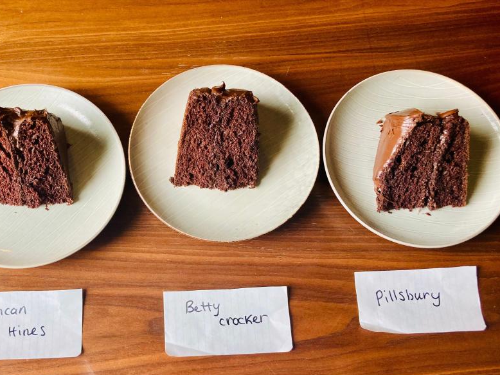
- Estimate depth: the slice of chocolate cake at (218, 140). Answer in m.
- Around 0.497 meters.
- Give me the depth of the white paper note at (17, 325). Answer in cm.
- Around 47.7 centimeters.
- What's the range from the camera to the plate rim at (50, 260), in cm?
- Around 47.2 centimeters.
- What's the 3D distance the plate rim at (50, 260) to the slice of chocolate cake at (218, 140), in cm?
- Around 17.9 centimeters.
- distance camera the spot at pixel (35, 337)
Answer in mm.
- Around 473 millimeters.
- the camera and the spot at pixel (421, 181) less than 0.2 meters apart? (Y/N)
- N.
